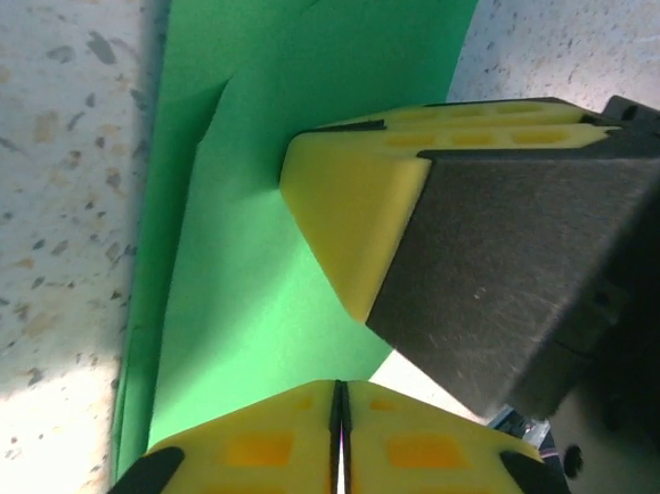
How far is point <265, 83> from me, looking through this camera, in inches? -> 3.6
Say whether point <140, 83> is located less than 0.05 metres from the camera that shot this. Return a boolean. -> False
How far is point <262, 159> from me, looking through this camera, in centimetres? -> 9.9
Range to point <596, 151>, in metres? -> 0.067
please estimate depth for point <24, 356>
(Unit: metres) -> 0.081
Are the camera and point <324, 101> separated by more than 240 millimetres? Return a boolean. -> False
